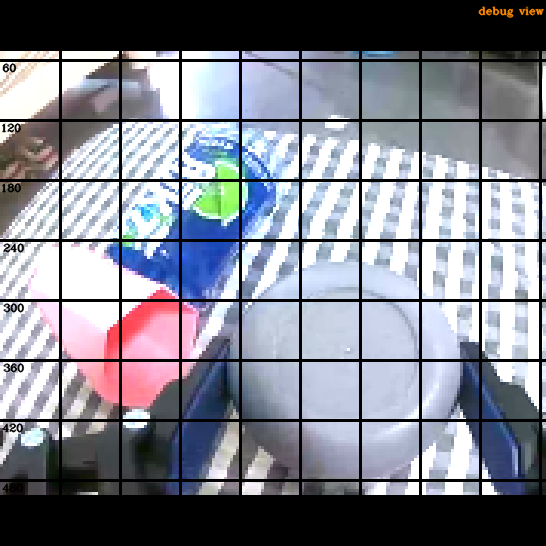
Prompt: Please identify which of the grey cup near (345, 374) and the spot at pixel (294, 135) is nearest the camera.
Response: the grey cup near (345, 374)

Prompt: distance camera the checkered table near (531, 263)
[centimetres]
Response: 21.6 centimeters

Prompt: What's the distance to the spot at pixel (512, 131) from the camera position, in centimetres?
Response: 115.9 centimeters

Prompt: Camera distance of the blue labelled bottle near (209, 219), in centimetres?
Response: 19.8 centimeters

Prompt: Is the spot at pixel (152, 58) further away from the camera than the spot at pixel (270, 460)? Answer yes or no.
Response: yes

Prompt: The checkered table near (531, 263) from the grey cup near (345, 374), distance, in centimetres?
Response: 20.0 centimeters

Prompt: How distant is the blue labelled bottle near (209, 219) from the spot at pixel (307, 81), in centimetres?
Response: 148.7 centimeters

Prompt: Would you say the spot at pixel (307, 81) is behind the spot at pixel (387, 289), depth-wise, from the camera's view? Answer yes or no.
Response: yes

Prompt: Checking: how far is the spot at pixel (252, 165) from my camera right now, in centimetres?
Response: 21.8 centimeters

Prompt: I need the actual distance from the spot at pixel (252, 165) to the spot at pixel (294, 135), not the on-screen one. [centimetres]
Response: 12.5 centimeters

